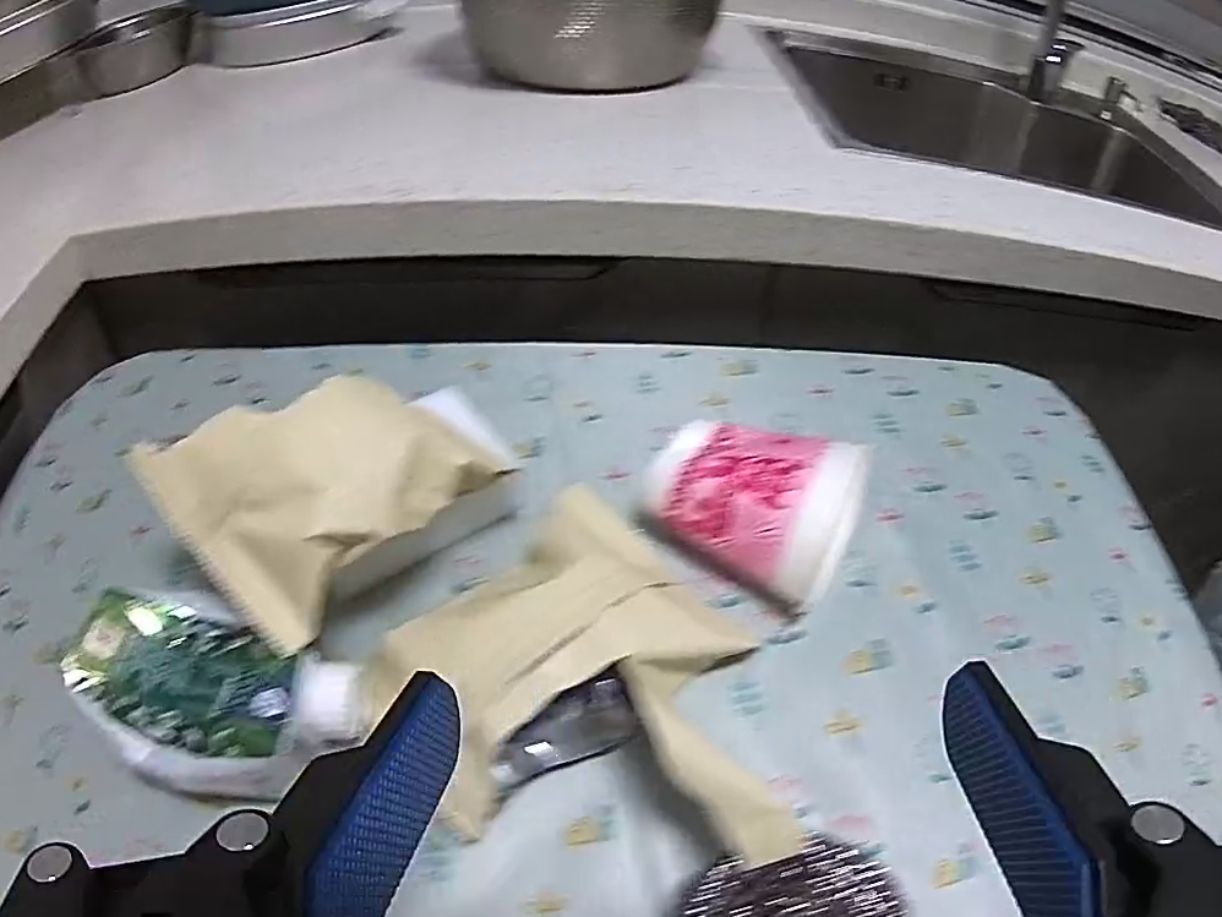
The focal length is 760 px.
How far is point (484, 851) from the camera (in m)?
0.236
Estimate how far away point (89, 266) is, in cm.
38.8
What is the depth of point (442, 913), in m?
0.218
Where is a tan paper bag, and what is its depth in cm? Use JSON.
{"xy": [274, 500], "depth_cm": 24.0}
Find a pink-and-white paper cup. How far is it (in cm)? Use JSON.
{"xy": [770, 506], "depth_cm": 30.9}
